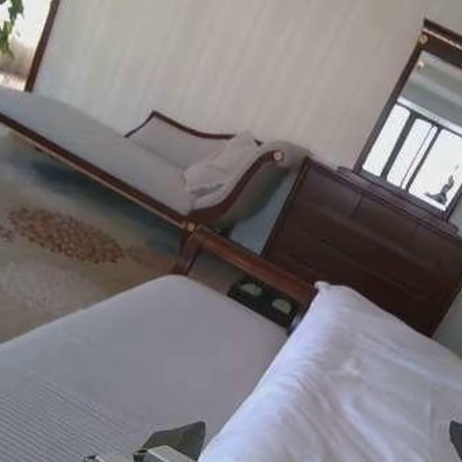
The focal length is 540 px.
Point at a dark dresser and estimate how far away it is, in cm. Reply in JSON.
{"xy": [344, 231], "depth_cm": 317.5}
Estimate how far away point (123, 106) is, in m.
3.762
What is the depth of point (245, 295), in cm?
312.8
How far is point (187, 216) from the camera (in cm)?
306.6
